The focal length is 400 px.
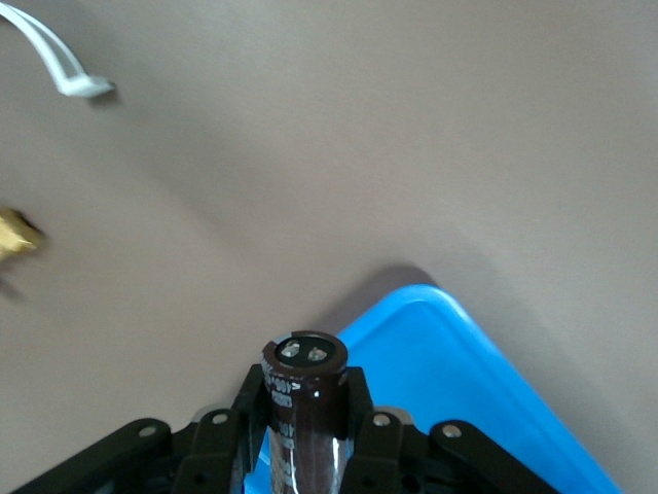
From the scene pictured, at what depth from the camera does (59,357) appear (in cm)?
36.6

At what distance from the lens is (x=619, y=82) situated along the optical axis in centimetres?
29.6

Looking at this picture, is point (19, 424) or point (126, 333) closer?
point (126, 333)

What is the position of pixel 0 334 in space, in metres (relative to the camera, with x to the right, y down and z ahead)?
(-0.304, 0.076, 0.362)

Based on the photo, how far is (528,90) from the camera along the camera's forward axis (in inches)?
11.77

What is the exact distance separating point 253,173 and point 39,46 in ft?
0.556

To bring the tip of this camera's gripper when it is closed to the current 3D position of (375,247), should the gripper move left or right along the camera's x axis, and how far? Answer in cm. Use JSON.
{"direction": "right", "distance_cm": 4.6}

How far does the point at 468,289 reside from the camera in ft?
1.112

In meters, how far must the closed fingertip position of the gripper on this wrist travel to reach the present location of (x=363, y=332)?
0.156

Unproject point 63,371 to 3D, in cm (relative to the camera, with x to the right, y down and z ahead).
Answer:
(-25.2, 11.2, 36.9)

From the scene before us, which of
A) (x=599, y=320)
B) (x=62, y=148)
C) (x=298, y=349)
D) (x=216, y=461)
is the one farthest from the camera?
(x=599, y=320)

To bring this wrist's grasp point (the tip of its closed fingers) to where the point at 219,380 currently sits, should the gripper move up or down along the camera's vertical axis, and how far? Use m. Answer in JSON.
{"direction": "down", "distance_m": 0.057}

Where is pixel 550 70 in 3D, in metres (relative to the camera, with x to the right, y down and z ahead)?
(0.163, -0.135, 0.296)

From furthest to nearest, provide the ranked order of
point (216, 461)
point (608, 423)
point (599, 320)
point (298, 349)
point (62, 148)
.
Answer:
point (608, 423) > point (599, 320) > point (62, 148) > point (298, 349) > point (216, 461)

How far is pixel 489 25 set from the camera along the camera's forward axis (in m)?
0.289

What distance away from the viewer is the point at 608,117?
0.302 meters

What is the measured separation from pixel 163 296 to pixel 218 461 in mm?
285

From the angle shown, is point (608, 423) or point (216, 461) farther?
point (608, 423)

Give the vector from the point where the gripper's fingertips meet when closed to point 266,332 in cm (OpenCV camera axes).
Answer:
(-4.8, 1.0, 19.0)

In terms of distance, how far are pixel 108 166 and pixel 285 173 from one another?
14.5 cm

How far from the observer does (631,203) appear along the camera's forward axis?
317mm

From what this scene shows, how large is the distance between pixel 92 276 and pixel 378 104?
0.283m

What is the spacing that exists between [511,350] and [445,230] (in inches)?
4.97

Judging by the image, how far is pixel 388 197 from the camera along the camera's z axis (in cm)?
32.2

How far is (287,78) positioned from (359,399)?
0.252 metres

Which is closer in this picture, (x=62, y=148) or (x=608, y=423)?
(x=62, y=148)

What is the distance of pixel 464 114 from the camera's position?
30.5 cm
